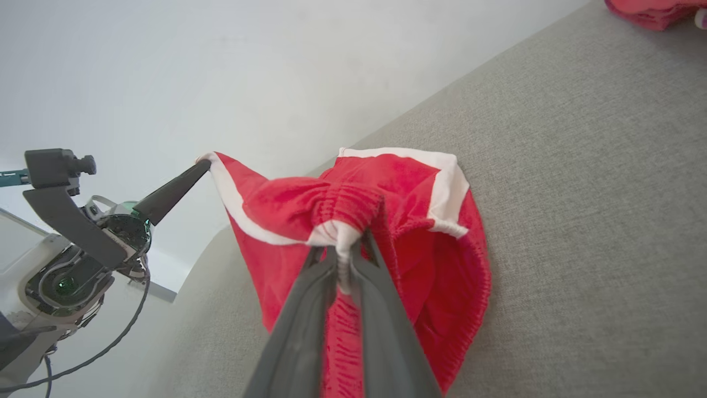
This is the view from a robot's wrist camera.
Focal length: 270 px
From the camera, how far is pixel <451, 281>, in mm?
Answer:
162 millimeters
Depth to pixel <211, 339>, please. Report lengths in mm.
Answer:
331 millimeters
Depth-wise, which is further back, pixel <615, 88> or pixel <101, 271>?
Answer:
pixel <101, 271>
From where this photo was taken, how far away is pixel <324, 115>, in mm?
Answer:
559 millimeters
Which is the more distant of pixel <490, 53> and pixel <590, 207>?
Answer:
pixel <490, 53>
